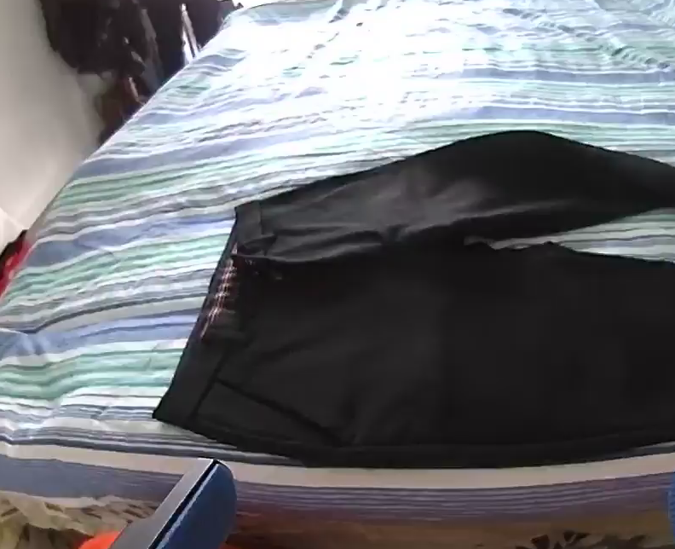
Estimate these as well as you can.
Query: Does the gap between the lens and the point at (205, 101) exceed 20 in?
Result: yes
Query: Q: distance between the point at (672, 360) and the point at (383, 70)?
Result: ~36.0 in
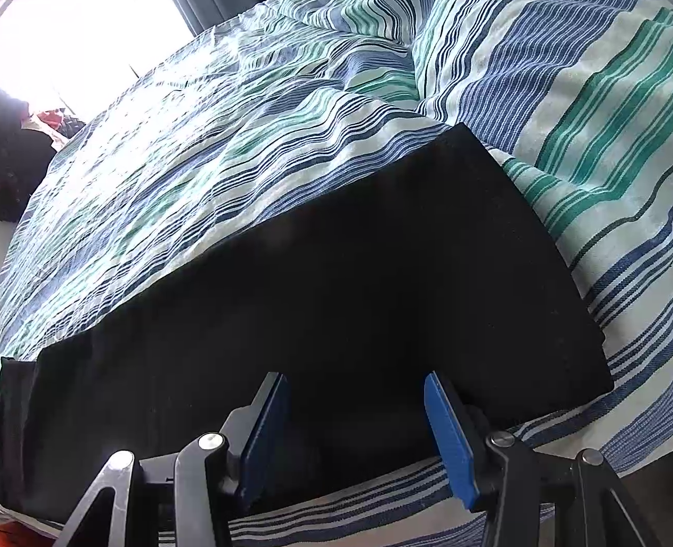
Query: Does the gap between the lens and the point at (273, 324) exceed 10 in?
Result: no
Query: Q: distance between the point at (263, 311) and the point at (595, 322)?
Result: ~5.9 in
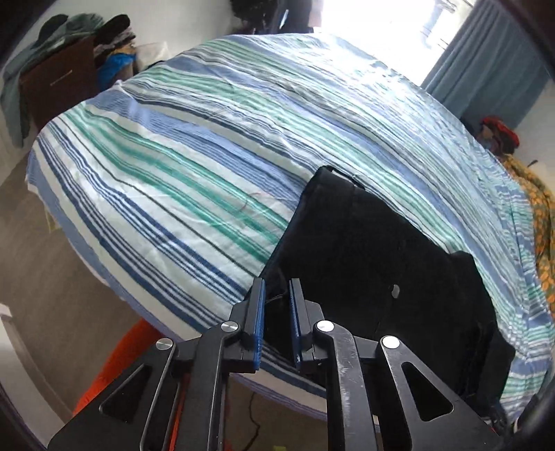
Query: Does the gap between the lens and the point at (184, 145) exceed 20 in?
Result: no
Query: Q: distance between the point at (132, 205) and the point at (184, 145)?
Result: ~4.0 in
